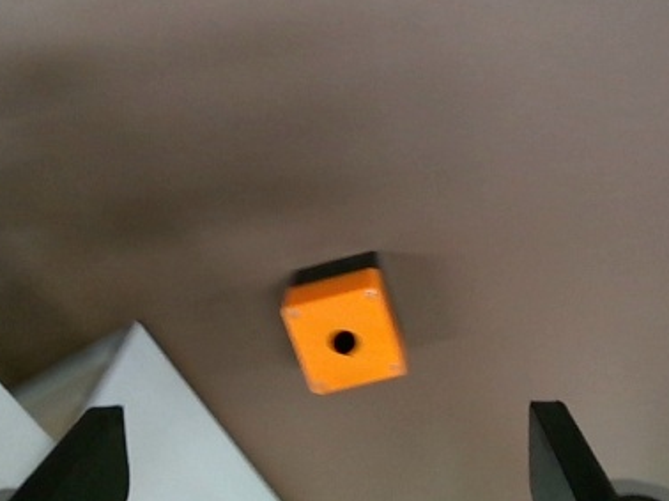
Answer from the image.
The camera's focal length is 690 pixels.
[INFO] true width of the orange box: 78 millimeters
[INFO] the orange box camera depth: 506 millimeters
